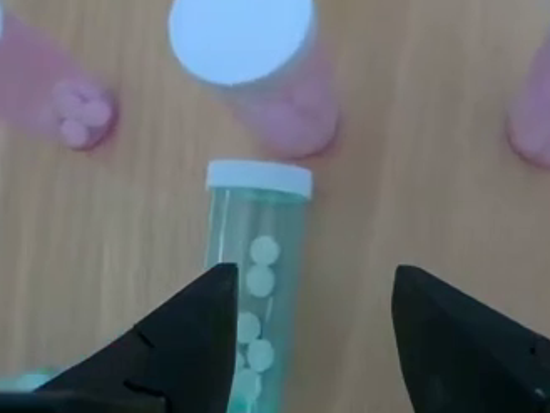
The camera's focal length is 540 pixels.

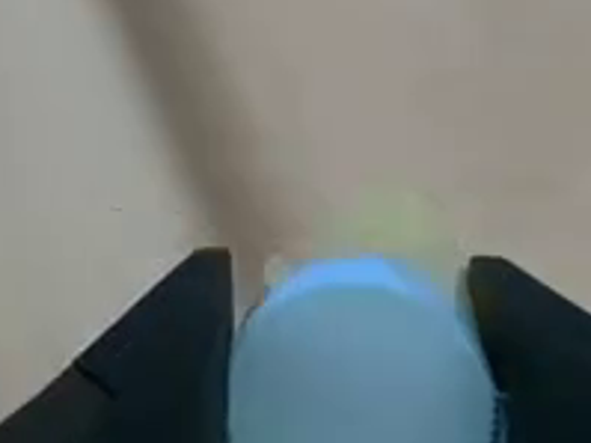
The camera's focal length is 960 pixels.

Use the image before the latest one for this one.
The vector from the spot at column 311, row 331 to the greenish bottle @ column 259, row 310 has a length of 20 millimeters.
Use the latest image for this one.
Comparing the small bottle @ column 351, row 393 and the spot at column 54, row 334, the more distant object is the spot at column 54, row 334.
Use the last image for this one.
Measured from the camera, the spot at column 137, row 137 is 286 millimeters away.
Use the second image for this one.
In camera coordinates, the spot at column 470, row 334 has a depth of 95 millimeters.
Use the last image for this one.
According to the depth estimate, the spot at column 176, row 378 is 74 millimeters from the camera.
